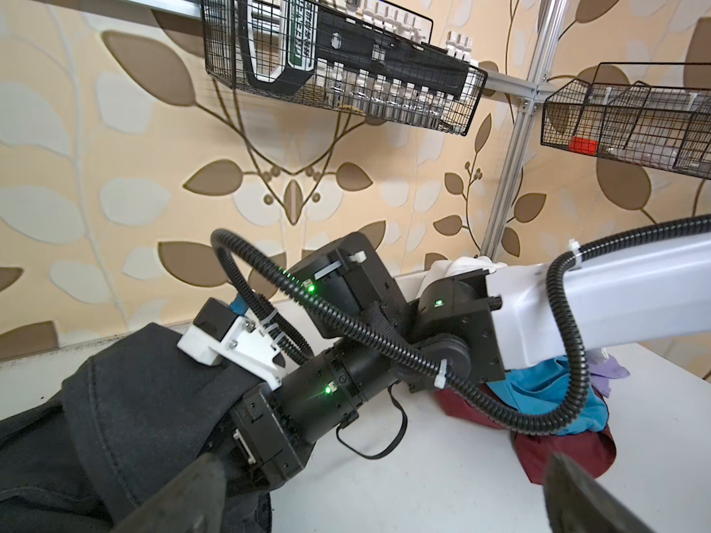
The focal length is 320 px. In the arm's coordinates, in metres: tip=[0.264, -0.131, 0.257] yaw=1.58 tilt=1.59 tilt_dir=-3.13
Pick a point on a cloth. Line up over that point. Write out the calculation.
Cloth: at (31, 485)
Where the gripper would land: below the image
Gap right in the image: about -0.227 m
Gap up in the image: about 0.086 m
Image right, in the arm's axes = (cos(yaw), sin(yaw)) = (cos(1.58), sin(1.58)) = (-0.009, 1.000)
Image up, in the arm's axes = (-sin(yaw), cos(yaw)) = (-1.000, -0.009)
Move = gap right * image right + gap up * image up = -0.227 * (-0.009, 1.000) + 0.086 * (-1.000, -0.009) = (-0.084, -0.228) m
Goal = tip + move = (0.264, -0.131) + (-0.084, -0.228) = (0.180, -0.359) m
Length of the move = sqrt((-0.084)^2 + (-0.228)^2) = 0.243 m
Lined up before the move (within 0.02 m)? 0.243 >= 0.02, so no
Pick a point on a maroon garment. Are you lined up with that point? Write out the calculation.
Maroon garment: at (590, 448)
Where the gripper would land: below the image
Gap right in the image: about 0.284 m
Gap up in the image: about 0.212 m
Image right, in the arm's axes = (cos(yaw), sin(yaw)) = (cos(1.58), sin(1.58)) = (-0.009, 1.000)
Image up, in the arm's axes = (-sin(yaw), cos(yaw)) = (-1.000, -0.009)
Move = gap right * image right + gap up * image up = 0.284 * (-0.009, 1.000) + 0.212 * (-1.000, -0.009) = (-0.215, 0.282) m
Goal = tip + move = (0.264, -0.131) + (-0.215, 0.282) = (0.049, 0.151) m
Length of the move = sqrt((-0.215)^2 + 0.282^2) = 0.355 m
Lined up (within 0.02 m)? 0.355 >= 0.02, so no
